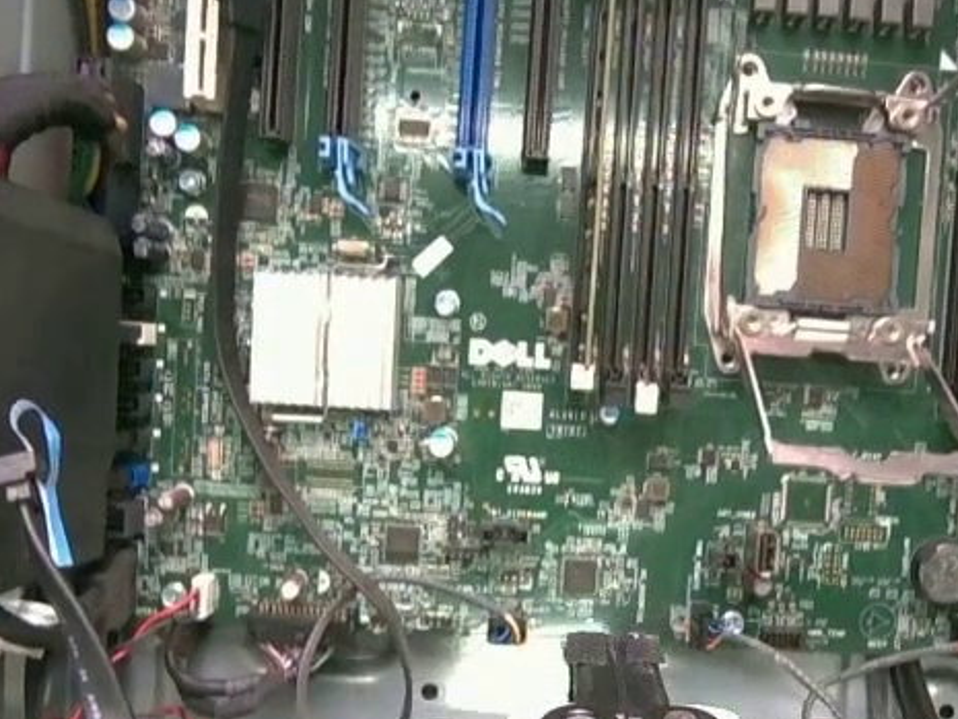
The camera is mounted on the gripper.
Say the depth of the processor socket at pixel (827, 188).
1) 147 mm 2) 265 mm
2
Jaw opening for the processor socket at pixel (827, 188)?
1) 25 mm 2) 14 mm 3) 46 mm 4) 84 mm
3
Could you tell me the width of the heatsink at pixel (322, 326)?
1) 46 mm 2) 22 mm 3) 5 mm 4) 11 mm
1
